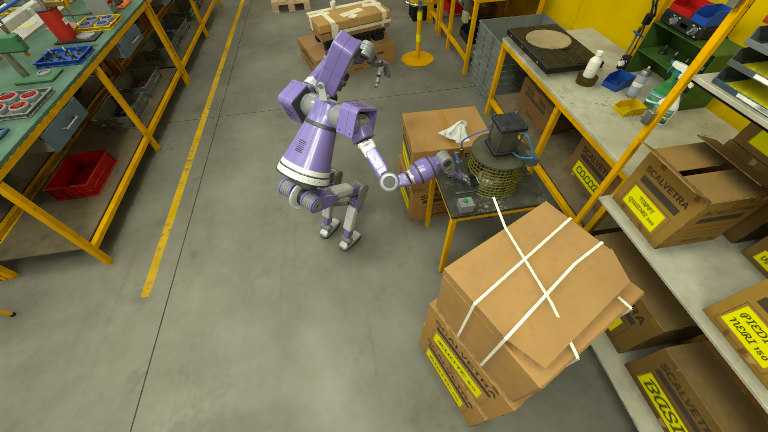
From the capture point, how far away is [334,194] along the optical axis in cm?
172.0

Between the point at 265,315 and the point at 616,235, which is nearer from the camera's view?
the point at 616,235

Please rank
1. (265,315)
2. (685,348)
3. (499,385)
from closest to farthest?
(499,385), (685,348), (265,315)

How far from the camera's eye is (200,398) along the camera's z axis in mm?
1650

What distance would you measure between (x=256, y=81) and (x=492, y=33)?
104.09 inches

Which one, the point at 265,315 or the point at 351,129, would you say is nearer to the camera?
the point at 351,129

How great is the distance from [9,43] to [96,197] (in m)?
1.016

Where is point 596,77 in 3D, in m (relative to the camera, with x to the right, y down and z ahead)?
(1.418, -0.924, 2.066)

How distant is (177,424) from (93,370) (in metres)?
0.642

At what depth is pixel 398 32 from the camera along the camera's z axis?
4388mm

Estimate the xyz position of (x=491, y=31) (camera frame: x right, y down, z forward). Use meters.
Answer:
(1.108, -1.901, 3.191)

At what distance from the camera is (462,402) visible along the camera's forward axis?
1460 millimetres

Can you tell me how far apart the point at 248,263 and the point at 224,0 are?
218.42 inches

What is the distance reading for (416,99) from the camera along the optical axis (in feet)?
10.939

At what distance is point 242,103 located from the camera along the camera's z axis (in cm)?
338.8

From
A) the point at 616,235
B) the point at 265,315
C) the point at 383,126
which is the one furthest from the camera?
the point at 383,126

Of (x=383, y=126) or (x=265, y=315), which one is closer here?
(x=265, y=315)

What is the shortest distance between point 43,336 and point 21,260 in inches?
29.75

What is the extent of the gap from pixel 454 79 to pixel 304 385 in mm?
3360

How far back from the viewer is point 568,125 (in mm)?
2533

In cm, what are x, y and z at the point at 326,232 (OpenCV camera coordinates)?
(-41.3, 11.8, 222.3)

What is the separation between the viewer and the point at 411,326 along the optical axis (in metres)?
1.850

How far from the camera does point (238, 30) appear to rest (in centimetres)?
459.8
